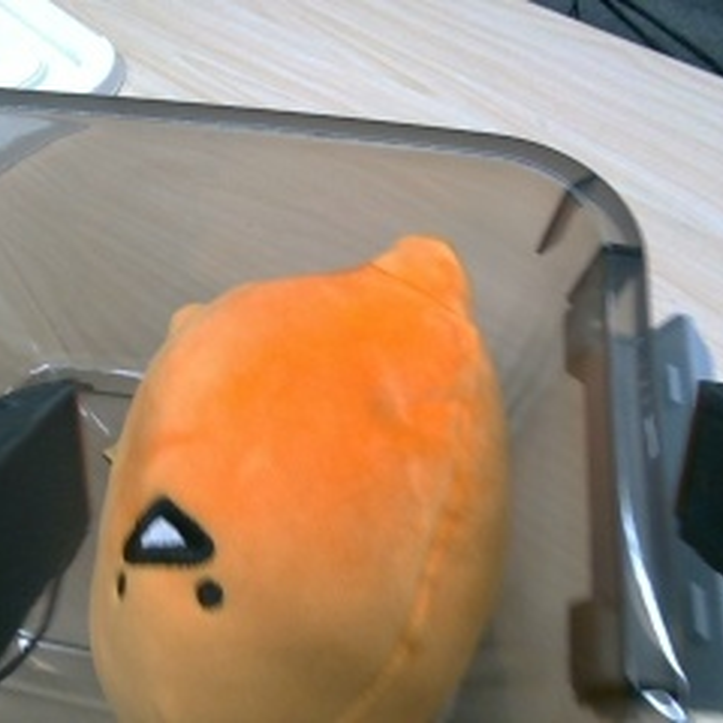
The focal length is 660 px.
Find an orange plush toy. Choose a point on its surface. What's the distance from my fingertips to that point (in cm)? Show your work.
Where the fingertips would meet: at (372, 399), depth: about 11.2 cm
Orange plush toy: at (317, 498), depth: about 14.1 cm
Forward = object depth - fingertip depth = 14.1 - 11.2 = 2.9 cm
Right of the fingertips: about -1.0 cm
Down from the fingertips: about 2.3 cm
Total distance = sqrt(forward^2 + right^2 + down^2) = sqrt(2.9^2 + (-1.0)^2 + 2.3^2) = 3.8 cm
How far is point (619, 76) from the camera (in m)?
0.382
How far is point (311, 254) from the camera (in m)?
0.213
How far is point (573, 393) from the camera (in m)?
0.152
